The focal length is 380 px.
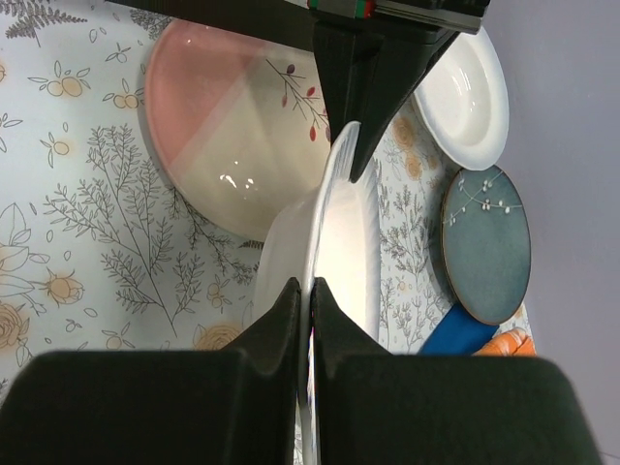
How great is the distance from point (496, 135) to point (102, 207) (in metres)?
0.474

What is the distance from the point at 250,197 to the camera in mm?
312

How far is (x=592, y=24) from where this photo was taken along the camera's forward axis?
45.4 centimetres

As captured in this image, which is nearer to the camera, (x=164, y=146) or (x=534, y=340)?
(x=164, y=146)

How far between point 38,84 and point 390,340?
371 millimetres

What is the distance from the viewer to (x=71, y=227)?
0.244 metres

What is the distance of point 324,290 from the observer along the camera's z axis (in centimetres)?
12.7

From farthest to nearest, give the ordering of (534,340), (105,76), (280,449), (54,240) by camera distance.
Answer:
(534,340)
(105,76)
(54,240)
(280,449)

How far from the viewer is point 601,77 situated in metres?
0.461

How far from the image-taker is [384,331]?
401mm

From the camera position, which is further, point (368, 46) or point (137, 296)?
point (137, 296)

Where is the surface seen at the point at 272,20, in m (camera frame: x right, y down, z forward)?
(-0.029, -0.165, 0.289)

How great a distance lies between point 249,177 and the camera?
31.3 cm

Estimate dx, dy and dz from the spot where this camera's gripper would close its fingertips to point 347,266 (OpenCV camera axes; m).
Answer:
(0.027, 0.002, 0.120)

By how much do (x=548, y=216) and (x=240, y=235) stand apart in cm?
47.4

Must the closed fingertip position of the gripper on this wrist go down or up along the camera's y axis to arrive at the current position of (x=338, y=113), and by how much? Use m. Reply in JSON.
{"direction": "up", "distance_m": 0.083}

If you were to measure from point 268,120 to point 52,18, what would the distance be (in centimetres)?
16.2

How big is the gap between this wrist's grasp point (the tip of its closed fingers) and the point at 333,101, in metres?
0.100

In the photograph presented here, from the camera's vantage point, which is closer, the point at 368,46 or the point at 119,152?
the point at 368,46

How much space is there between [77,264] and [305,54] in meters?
0.266

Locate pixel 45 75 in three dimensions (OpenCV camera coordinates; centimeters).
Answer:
(-17.1, -10.4, 24.2)

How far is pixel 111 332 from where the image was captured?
252mm

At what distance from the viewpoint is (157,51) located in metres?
0.273

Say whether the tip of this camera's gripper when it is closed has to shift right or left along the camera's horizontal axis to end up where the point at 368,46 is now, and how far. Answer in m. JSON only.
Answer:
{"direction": "right", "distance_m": 0.028}

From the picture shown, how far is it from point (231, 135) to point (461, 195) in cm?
31.4

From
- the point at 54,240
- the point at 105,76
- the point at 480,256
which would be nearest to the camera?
the point at 54,240

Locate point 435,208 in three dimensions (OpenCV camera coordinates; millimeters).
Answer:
(155, -35, 470)
